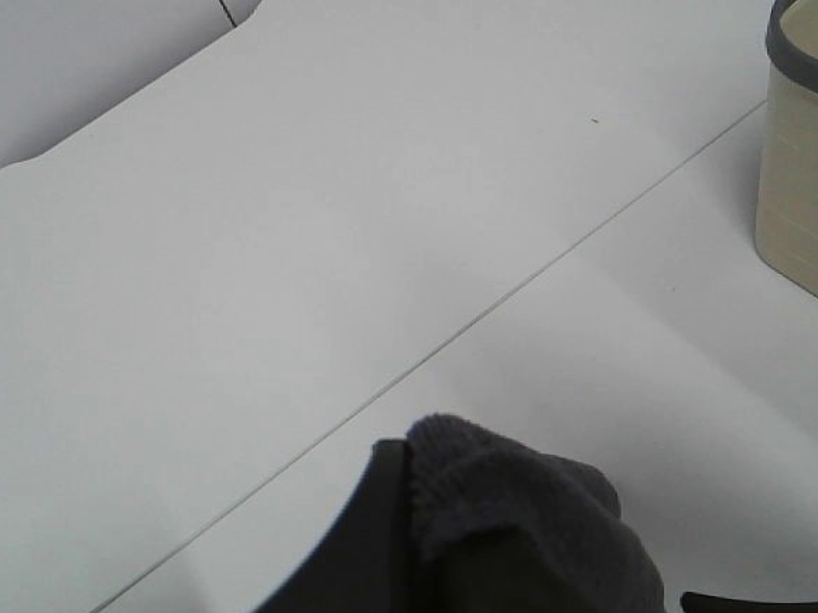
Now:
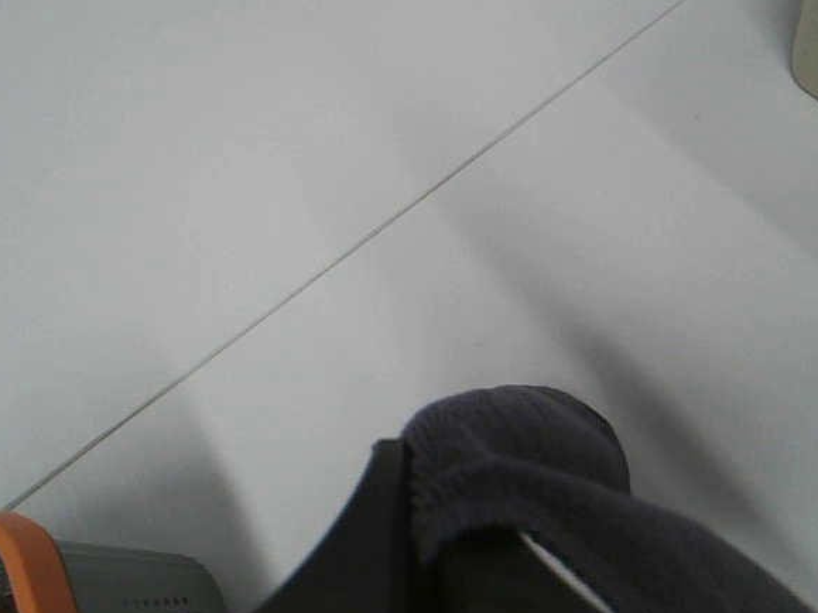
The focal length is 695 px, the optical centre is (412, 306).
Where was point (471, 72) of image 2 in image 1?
[465, 249]
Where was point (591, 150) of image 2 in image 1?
[577, 319]
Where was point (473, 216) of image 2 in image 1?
[470, 381]
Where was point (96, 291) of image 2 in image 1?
[108, 455]
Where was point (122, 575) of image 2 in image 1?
out of view
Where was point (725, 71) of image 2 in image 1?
[695, 249]
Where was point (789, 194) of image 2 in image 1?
[764, 362]
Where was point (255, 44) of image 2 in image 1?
[270, 224]
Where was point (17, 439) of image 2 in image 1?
[18, 609]
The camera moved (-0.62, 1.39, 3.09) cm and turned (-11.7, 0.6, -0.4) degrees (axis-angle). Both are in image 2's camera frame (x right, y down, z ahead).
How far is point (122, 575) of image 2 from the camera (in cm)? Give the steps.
In image 1: out of view, so can't triangulate
Depth ≈ 38.3 cm
